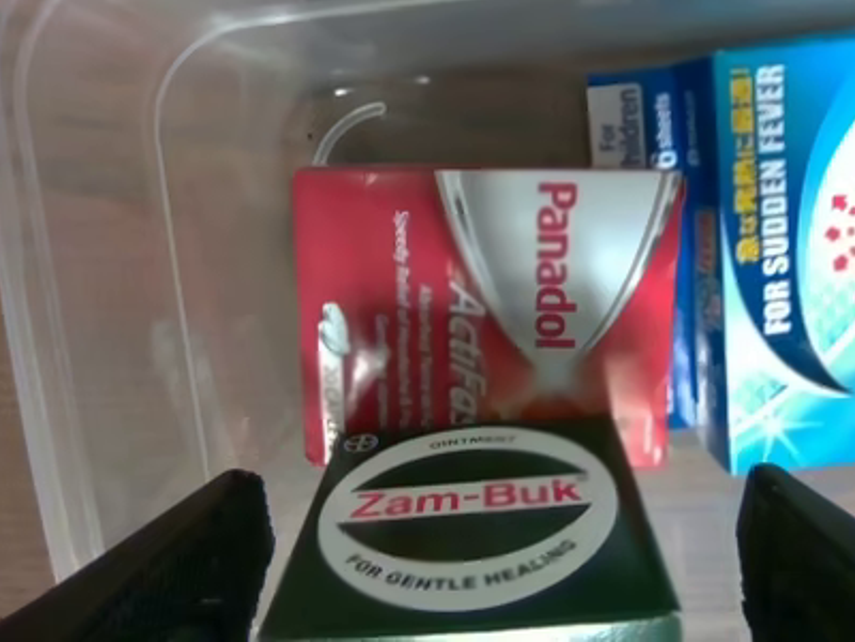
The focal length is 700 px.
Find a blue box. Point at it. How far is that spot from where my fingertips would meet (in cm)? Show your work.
Where the fingertips would meet: at (479, 505), depth ≈ 9.5 cm
Blue box: at (830, 127), depth ≈ 15.9 cm
Forward = object depth − fingertip depth = 15.9 − 9.5 = 6.4 cm
Right of the fingertips ≈ 8.0 cm
Down from the fingertips ≈ -6.4 cm
Straight-line distance = √(forward² + right² + down²) = √(6.4² + 8.0² + (-6.4)²) = 12.1 cm
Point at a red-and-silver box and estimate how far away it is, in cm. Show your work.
Position in the image: (488, 277)
Opposite edges: (301, 315), (669, 318)
Apparent span = √((669 − 301)² + (318 − 315)²) = 368 px
True span ≈ 8.4 cm
Distance from the camera = focal length × true span / apparent span = 700 × 8.4 / 368 = 16.0 cm
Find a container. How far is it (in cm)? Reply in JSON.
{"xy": [325, 56], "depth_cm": 18.1}
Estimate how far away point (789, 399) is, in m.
0.169
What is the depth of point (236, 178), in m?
0.186
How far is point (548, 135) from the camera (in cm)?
18.5
